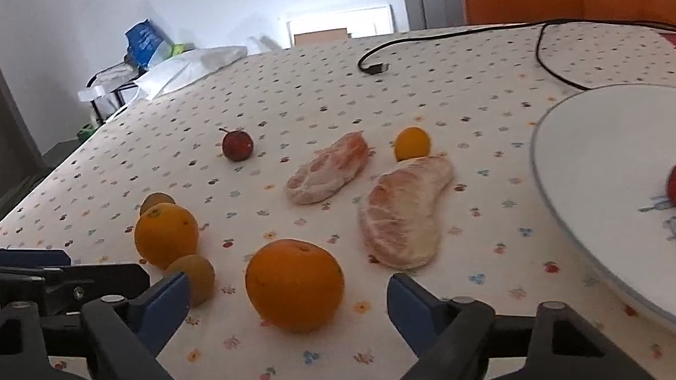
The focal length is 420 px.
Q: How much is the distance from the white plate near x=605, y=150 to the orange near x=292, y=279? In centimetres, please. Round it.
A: 20
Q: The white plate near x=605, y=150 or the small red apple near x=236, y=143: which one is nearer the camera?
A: white plate
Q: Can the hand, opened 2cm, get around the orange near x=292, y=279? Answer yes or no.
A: No.
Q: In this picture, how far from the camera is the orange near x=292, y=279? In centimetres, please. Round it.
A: 17
